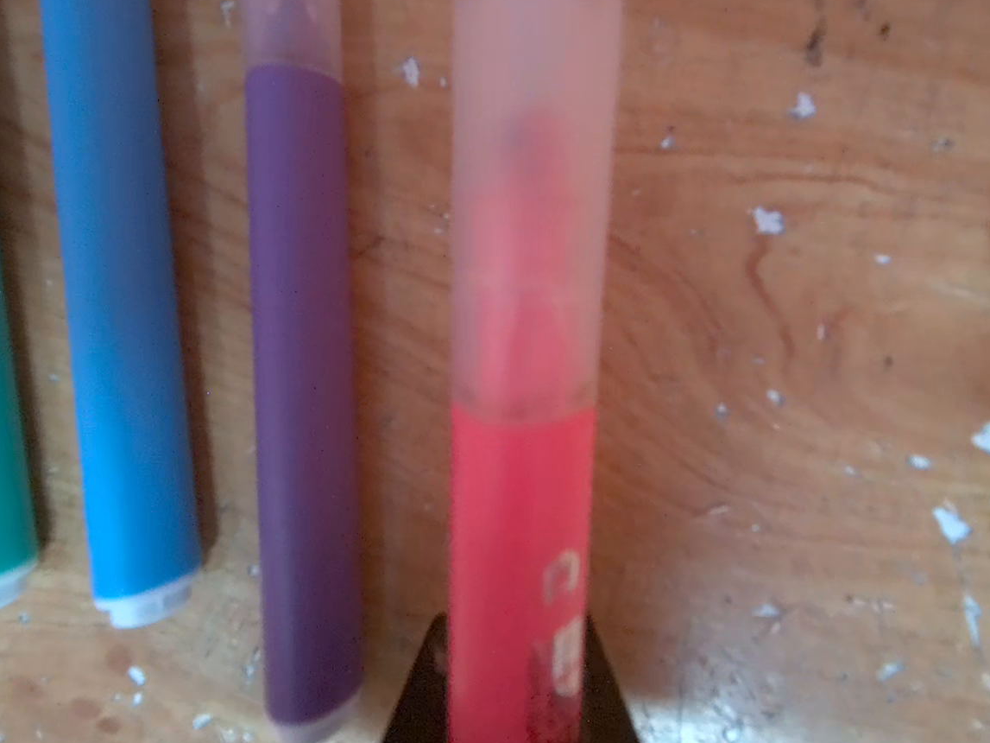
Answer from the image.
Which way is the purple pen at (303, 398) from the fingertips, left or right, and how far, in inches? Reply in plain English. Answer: Measured left/right from the fingertips, the purple pen at (303, 398) sits 1.2 inches left.
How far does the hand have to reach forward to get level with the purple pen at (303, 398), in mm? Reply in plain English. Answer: In the gripper's forward direction, the gap from the tips to the purple pen at (303, 398) measures 15 millimeters.
